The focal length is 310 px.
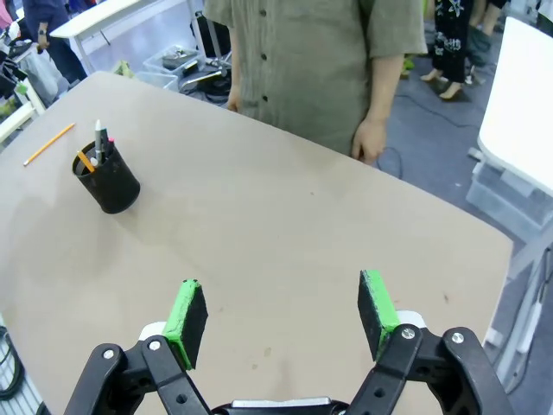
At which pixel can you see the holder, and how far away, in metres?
[108,181], 0.427 metres

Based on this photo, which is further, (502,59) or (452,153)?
(452,153)

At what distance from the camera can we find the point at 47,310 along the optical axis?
38.3 centimetres

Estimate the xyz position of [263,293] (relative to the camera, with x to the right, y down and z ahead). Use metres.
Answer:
(-0.017, 0.095, 0.376)

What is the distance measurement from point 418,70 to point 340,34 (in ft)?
6.94

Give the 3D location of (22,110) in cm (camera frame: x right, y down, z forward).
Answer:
(-147.1, -60.7, 130.5)

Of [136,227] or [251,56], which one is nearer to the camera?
[136,227]

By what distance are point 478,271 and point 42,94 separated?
3.83 m

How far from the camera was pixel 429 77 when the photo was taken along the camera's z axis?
200.9cm

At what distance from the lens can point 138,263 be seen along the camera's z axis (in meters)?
0.42

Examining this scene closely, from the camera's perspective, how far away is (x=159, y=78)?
222.5 cm

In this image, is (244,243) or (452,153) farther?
(452,153)

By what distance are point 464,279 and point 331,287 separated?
0.583 ft

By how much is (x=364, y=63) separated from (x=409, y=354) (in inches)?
23.91

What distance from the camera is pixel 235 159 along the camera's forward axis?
512mm

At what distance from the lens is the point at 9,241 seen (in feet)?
1.55

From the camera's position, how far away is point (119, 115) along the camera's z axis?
64.7 cm

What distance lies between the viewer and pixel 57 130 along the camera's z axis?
2.193 feet
